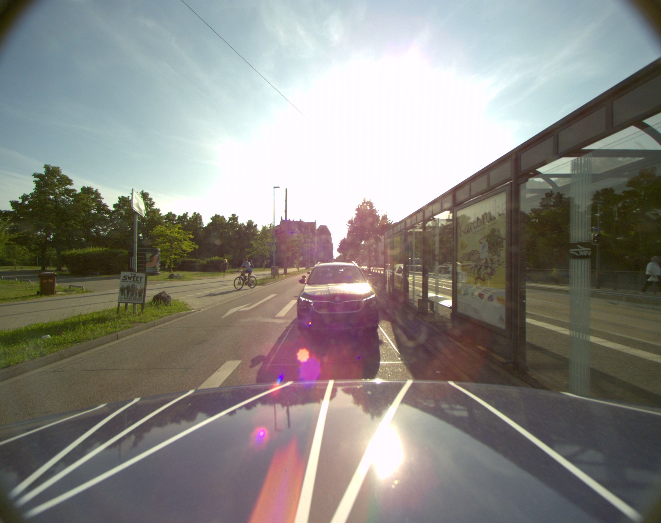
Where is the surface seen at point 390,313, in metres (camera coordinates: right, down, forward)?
(1.72, 1.45, 6.84)

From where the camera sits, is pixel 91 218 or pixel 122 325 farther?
pixel 91 218

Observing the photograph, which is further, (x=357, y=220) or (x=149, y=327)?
(x=357, y=220)

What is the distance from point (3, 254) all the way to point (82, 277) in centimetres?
543

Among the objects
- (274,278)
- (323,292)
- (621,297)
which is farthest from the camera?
(274,278)

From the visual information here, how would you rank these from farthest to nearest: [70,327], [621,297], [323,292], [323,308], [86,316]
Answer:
[621,297]
[86,316]
[70,327]
[323,292]
[323,308]

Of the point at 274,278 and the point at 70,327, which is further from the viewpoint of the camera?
the point at 274,278

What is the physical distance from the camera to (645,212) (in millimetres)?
17696

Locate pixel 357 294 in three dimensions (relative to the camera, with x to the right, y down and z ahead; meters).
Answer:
(0.55, 0.65, 5.02)

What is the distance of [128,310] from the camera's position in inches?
291

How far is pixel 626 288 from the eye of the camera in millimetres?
11007

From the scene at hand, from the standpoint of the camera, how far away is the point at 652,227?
1753 cm

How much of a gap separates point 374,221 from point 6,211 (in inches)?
1740

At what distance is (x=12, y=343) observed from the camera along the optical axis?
178 inches

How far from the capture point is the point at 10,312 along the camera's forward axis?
22.7 feet

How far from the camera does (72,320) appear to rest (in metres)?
5.82

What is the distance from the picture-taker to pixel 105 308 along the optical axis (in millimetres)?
7914

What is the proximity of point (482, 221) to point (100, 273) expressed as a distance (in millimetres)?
31753

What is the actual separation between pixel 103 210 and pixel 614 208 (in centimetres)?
6293

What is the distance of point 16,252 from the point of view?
39.8 metres

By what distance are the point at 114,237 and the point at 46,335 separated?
41121 mm

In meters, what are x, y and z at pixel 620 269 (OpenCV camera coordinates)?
(24.74, 0.49, 19.87)

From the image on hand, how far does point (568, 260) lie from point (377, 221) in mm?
20004
